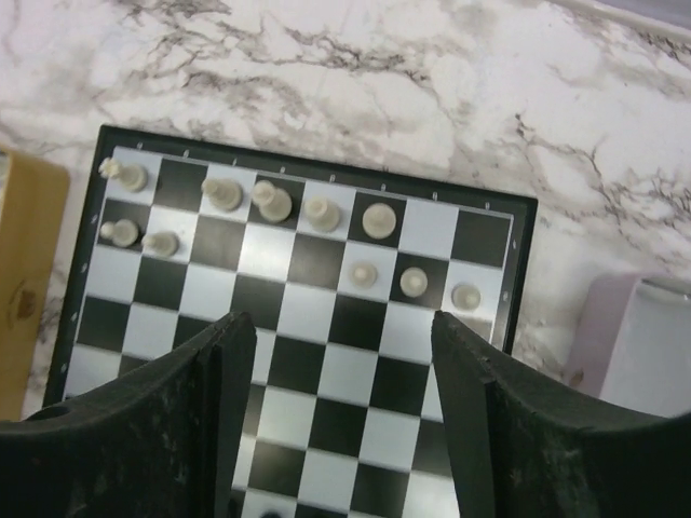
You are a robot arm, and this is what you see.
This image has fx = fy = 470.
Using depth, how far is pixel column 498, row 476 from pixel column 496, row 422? 9 mm.
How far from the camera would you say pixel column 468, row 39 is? 304 mm.
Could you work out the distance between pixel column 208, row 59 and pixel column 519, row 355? 283 mm.
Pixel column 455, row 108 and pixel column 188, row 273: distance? 200 mm.
